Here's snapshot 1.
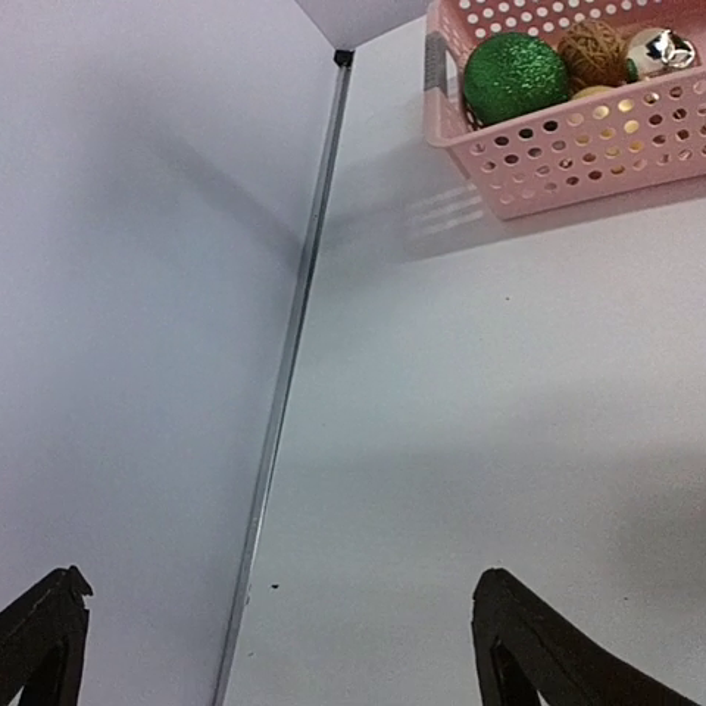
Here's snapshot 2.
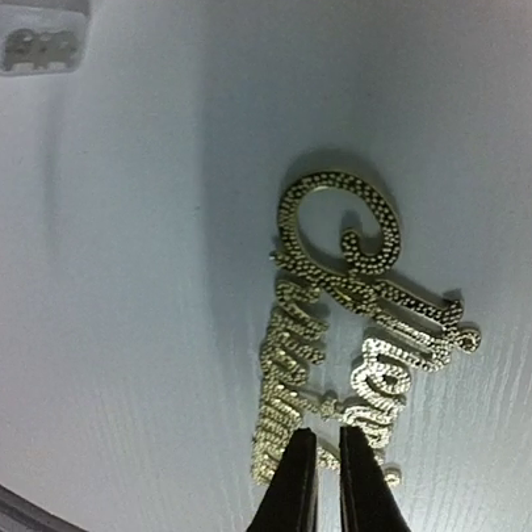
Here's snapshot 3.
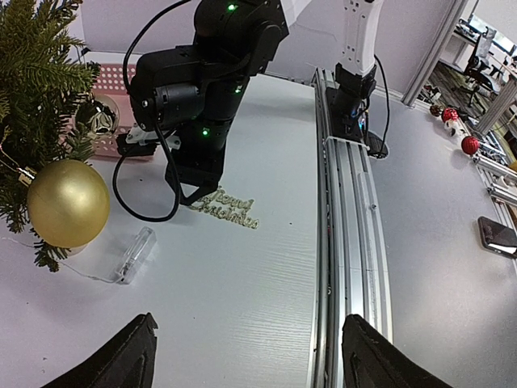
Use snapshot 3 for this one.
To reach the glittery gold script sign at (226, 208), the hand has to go left.
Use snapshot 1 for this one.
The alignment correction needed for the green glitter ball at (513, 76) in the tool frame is 14.8 centimetres right and 12.9 centimetres up.
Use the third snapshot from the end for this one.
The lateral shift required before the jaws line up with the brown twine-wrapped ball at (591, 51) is 20.7 centimetres right.
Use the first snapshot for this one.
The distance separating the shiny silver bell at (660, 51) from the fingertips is 34.5 centimetres.
